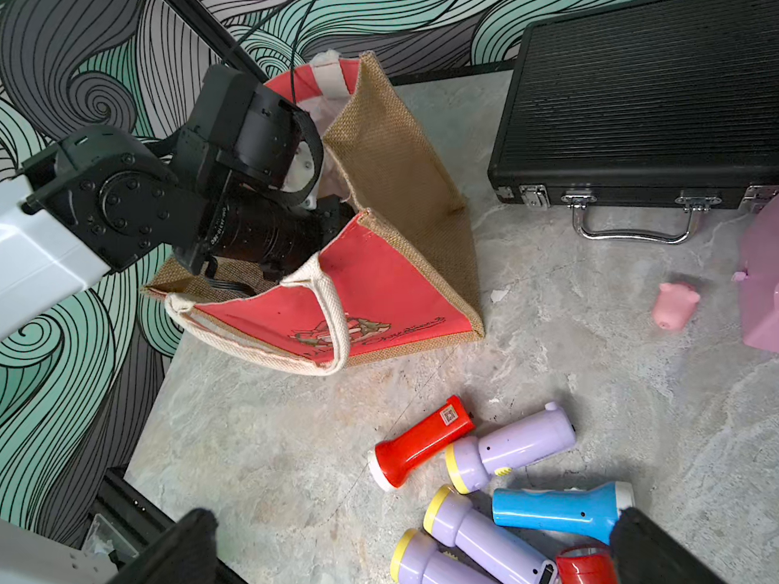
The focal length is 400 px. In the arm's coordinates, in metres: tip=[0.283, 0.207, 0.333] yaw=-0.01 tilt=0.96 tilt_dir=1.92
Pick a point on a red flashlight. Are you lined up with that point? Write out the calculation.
Red flashlight: pixel (396, 455)
Going straight down, the gripper lands at: (561, 504)
Offset right in the image ≈ -0.158 m
Offset up in the image ≈ 0.040 m
Image right, in the arm's axes = (cos(yaw), sin(yaw)) = (cos(-0.01), sin(-0.01)) = (1.000, -0.010)
Image up, in the arm's axes = (-sin(yaw), cos(yaw)) = (0.010, 1.000)
Move = offset right * image right + offset up * image up = -0.158 * (1.000, -0.010) + 0.040 * (0.010, 1.000) = (-0.158, 0.042) m
New position = tip + move = (0.283, 0.207) + (-0.158, 0.042) = (0.125, 0.249) m
Length of the move = sqrt((-0.158)^2 + 0.042^2) = 0.163 m
Lined up (within 0.02 m)? 0.163 >= 0.02, so no
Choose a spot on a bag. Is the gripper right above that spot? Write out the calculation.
Bag: pixel (384, 296)
Going straight down, the gripper lands at: (561, 504)
Offset right in the image ≈ -0.117 m
Offset up in the image ≈ 0.161 m
Image right, in the arm's axes = (cos(yaw), sin(yaw)) = (cos(-0.01), sin(-0.01)) = (1.000, -0.010)
Image up, in the arm's axes = (-sin(yaw), cos(yaw)) = (0.010, 1.000)
Move = offset right * image right + offset up * image up = -0.117 * (1.000, -0.010) + 0.161 * (0.010, 1.000) = (-0.115, 0.162) m
New position = tip + move = (0.283, 0.207) + (-0.115, 0.162) = (0.168, 0.369) m
Length of the move = sqrt((-0.115)^2 + 0.162^2) = 0.199 m
Lined up (within 0.02 m)? 0.199 >= 0.02, so no
